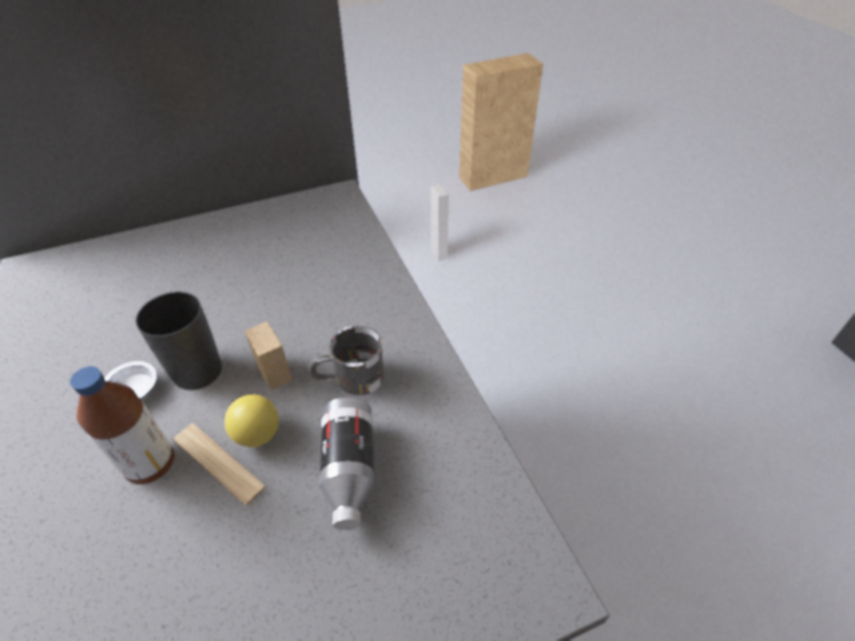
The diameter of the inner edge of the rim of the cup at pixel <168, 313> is 3.1 in.
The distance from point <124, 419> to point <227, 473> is 5.7 in.
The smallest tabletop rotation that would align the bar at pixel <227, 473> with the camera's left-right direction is 38°.
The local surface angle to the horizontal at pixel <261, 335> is 0°.
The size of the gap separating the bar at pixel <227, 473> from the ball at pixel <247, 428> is 0.7 in.
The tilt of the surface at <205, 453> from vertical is 89°.
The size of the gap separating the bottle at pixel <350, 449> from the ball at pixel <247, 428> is 2.2 in.
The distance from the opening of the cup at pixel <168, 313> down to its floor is 4.8 in.
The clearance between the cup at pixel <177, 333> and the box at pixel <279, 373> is 1.8 in.
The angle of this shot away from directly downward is 43°.
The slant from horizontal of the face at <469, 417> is 0°.
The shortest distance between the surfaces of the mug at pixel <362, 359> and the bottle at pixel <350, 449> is 1.8 in.
